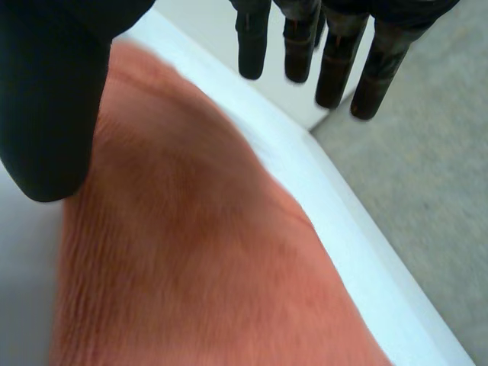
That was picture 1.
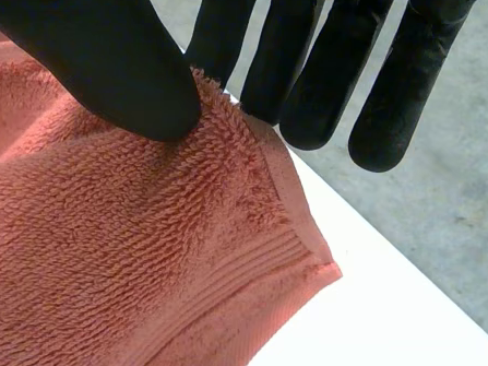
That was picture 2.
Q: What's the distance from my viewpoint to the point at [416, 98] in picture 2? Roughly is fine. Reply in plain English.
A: Somewhere near 114 mm.
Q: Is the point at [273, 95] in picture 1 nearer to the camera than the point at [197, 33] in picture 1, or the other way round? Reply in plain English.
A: The point at [197, 33] in picture 1 is nearer.
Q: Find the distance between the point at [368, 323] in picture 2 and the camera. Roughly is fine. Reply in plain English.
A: The point at [368, 323] in picture 2 sits about 518 mm away.
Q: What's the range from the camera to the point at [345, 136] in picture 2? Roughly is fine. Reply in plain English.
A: Somewhere near 734 mm.
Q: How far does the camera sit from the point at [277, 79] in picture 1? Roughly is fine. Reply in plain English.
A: Approximately 698 mm.
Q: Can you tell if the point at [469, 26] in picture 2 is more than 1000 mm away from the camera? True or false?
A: False
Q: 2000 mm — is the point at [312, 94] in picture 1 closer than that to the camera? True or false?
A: True
